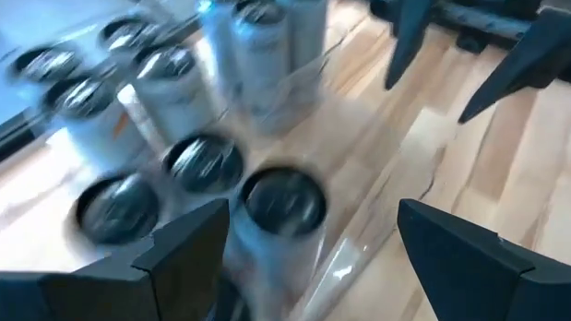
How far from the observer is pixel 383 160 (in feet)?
1.246

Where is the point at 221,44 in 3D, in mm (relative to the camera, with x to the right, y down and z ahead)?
(-70, -127, 328)

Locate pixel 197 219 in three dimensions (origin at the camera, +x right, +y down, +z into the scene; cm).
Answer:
(-2.5, 1.7, 8.5)

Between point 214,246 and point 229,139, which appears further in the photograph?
point 229,139

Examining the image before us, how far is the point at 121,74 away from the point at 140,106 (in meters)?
0.032

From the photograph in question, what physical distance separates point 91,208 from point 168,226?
0.122m

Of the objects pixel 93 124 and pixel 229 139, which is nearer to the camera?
pixel 229 139

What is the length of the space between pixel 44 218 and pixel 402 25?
16.31 inches

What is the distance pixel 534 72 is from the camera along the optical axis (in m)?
0.186

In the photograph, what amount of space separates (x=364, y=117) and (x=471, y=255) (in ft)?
1.211

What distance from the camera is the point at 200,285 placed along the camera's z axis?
8.3cm

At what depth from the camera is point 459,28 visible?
8.62 inches

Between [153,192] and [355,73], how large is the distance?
1.263 ft

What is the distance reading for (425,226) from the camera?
0.287 ft

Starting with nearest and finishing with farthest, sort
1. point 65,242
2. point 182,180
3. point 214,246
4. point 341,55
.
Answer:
point 214,246
point 182,180
point 65,242
point 341,55

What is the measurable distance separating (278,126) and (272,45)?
0.119 meters

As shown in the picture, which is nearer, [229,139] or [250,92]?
[229,139]

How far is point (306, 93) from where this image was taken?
1.308 ft

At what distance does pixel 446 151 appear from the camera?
0.386 m

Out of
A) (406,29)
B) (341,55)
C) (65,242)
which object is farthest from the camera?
(341,55)

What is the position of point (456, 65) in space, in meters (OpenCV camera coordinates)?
(0.280, -0.157, 0.481)

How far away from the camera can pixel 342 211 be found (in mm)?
342

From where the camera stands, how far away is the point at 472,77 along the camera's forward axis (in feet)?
1.522
